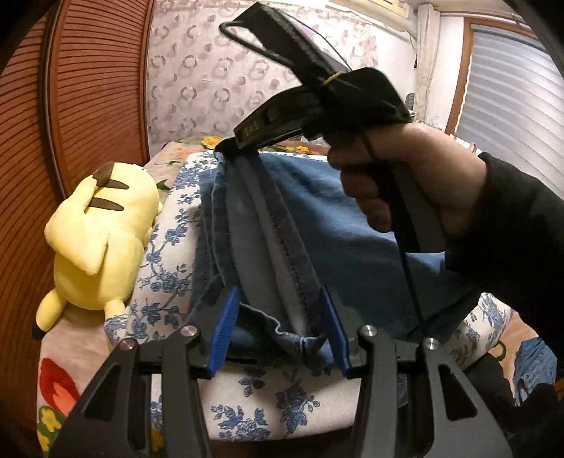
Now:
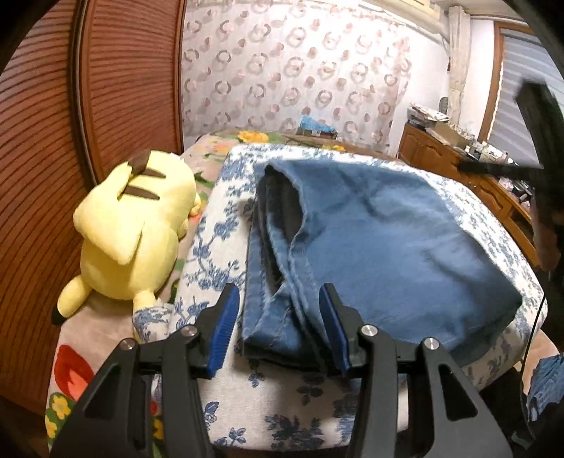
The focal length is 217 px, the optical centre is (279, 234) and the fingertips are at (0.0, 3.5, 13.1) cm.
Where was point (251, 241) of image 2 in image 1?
[197, 245]
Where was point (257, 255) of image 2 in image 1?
[201, 258]
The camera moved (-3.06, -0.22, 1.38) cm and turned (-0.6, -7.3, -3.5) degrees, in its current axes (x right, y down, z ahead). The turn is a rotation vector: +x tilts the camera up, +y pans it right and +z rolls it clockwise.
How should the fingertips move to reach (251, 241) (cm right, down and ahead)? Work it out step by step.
Match in image 1: (197, 245)
Lens distortion: too large to triangulate
Depth ≈ 21.0 cm
Right of the camera = (x - centre x) × depth / focal length = (251 - 279) × 21.0 / 217 = -2.7 cm
Down from the camera = (y - centre y) × depth / focal length = (241 - 234) × 21.0 / 217 = 0.7 cm
Offset = (right, down, depth) - fingertips = (-2.7, 0.7, 21.0) - (0.0, 3.5, 13.1) = (-2.7, -2.8, 7.9) cm
Between the fingers? no
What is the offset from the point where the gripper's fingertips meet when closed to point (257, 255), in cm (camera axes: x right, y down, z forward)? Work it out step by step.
Match in image 1: (201, 258)
Lens distortion: too large to triangulate
Depth ≈ 19.5 cm
Right of the camera ≈ -2.1 cm
Down from the camera ≈ 2.0 cm
Offset = (right, down, depth) - fingertips = (-2.1, 2.0, 19.5) - (0.0, 3.5, 13.1) = (-2.1, -1.5, 6.4) cm
Between the fingers? no
